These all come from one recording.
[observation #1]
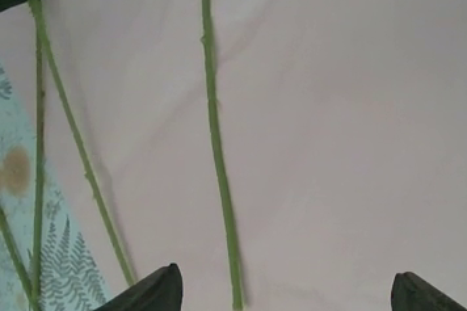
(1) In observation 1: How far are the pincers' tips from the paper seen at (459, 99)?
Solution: about 169 millimeters
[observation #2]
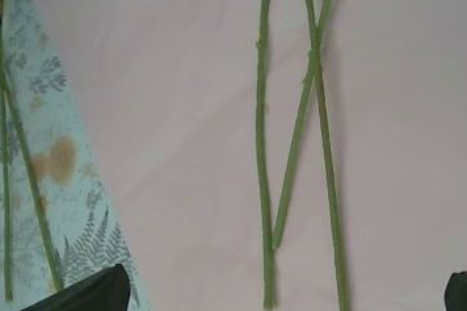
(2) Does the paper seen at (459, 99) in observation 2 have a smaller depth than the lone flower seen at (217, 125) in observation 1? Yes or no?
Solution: yes
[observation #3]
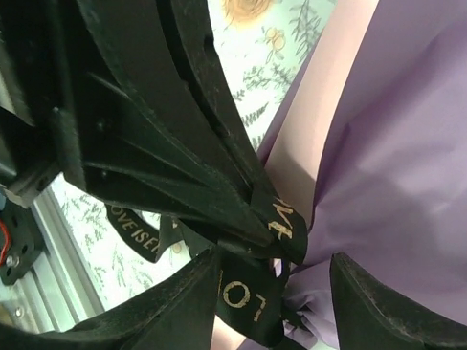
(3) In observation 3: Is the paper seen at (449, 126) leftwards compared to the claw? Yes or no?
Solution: no
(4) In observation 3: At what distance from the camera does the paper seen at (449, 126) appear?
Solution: about 152 millimeters
